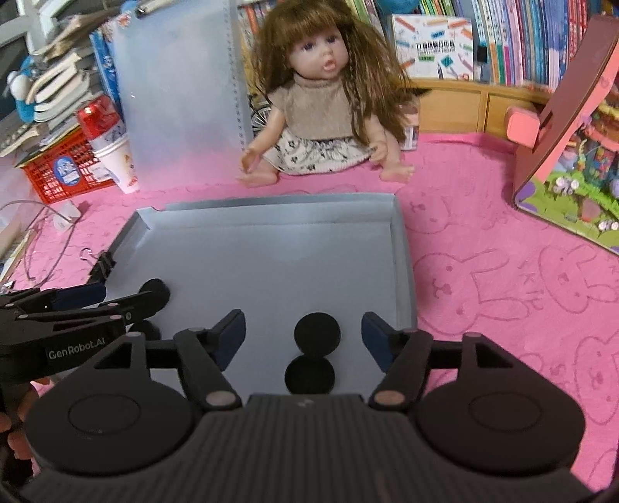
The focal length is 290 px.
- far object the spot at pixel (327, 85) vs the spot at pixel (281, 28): the spot at pixel (327, 85)
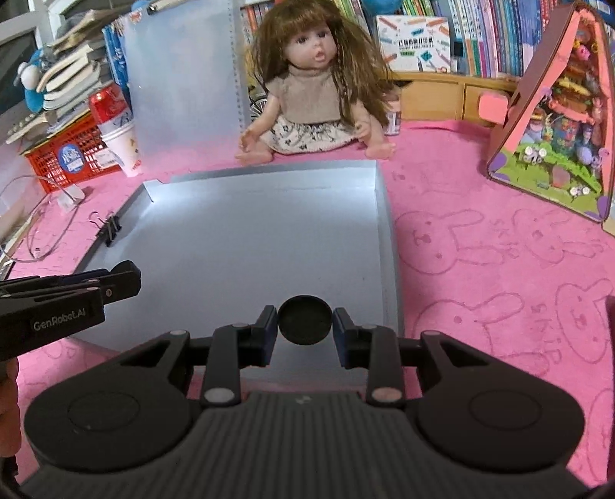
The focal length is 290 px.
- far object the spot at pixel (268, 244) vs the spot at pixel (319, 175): the spot at pixel (319, 175)
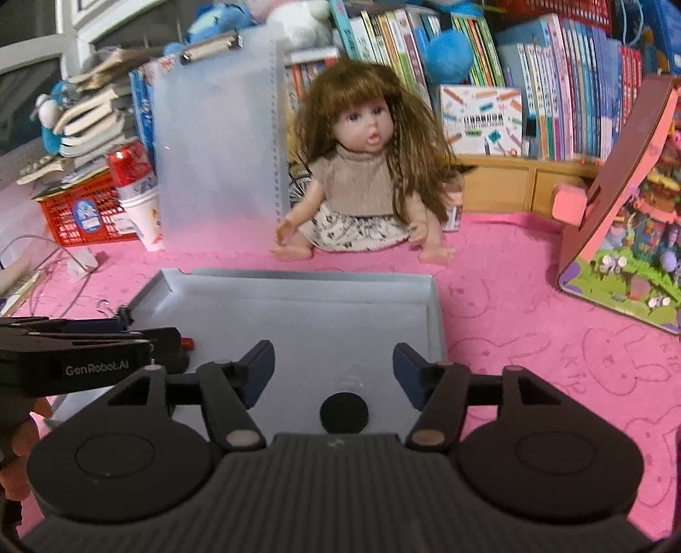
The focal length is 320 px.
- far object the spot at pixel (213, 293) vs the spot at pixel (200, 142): the spot at pixel (200, 142)
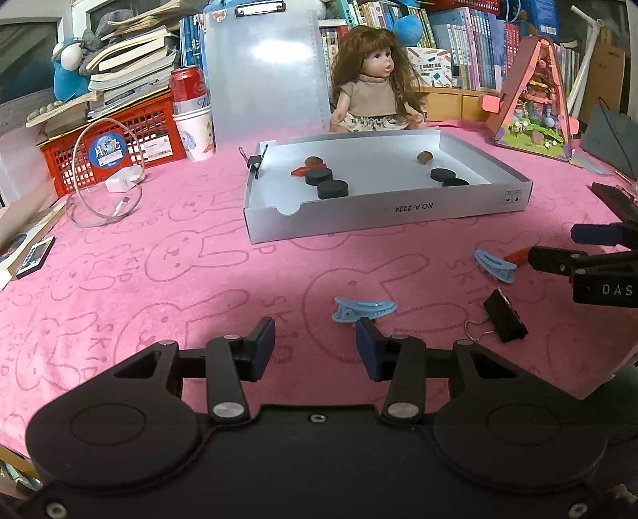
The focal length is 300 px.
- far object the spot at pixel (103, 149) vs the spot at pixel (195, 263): the spot at pixel (103, 149)
